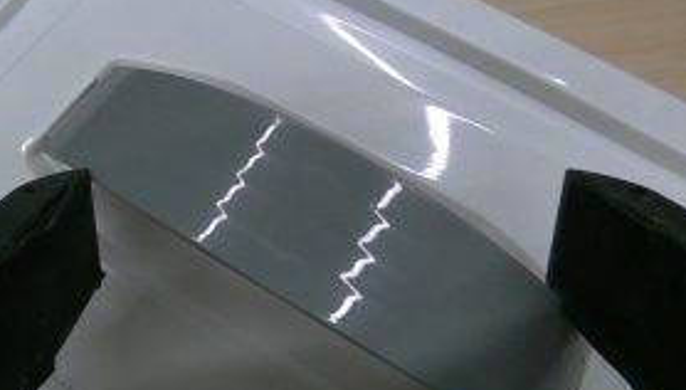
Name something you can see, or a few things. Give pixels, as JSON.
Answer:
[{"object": "grey handle", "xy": [299, 233]}]

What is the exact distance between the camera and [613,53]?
0.336 m

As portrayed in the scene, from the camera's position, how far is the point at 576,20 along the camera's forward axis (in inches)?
13.47

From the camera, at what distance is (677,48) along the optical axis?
0.345 m

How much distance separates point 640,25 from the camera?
34.8 centimetres
